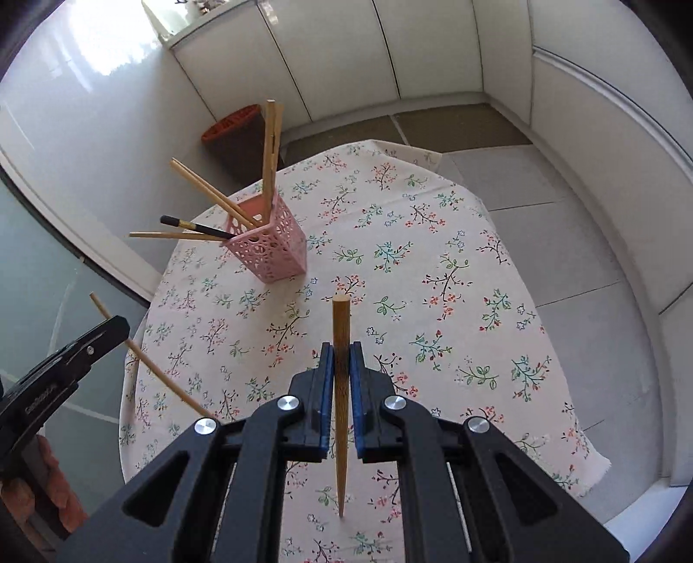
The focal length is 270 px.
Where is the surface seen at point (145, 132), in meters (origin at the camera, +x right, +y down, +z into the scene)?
(-0.619, -0.484, 0.562)

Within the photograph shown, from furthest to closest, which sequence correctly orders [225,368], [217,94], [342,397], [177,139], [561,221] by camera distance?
[217,94] → [177,139] → [561,221] → [225,368] → [342,397]

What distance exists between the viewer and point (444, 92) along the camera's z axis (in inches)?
34.86

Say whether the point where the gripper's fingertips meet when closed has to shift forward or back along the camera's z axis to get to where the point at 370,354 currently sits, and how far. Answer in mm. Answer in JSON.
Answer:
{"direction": "forward", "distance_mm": 150}

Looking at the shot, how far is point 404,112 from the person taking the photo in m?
1.012

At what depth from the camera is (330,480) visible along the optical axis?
21.8 centimetres

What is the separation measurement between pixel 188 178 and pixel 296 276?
0.669 ft

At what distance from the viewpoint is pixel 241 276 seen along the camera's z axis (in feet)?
1.302

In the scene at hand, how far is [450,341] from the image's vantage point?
258 mm

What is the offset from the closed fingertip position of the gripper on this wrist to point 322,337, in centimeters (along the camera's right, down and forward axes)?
(-2.4, 2.2, 17.5)

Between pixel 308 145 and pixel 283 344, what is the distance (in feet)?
3.380

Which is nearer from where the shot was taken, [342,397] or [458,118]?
[342,397]

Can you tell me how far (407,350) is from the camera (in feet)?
0.879

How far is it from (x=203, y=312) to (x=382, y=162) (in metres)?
0.385

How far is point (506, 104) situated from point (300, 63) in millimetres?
833

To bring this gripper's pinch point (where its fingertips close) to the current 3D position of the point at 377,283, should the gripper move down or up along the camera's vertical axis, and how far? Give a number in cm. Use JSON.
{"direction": "up", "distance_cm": 4.1}

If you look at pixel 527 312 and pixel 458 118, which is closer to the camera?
pixel 527 312

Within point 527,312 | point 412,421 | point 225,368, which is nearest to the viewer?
point 412,421

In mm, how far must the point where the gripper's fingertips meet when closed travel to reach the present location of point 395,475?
171

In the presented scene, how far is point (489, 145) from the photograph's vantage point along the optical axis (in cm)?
76.4

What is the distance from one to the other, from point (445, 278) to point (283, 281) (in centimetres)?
21.4

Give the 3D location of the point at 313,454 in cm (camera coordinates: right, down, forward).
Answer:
(-0.8, 4.5, 6.1)

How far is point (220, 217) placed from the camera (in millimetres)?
497

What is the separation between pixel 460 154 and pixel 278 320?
826mm

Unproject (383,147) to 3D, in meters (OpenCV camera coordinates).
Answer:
(0.086, -0.284, 0.488)

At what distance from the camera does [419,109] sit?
99.0 cm

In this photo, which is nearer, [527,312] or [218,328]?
[527,312]
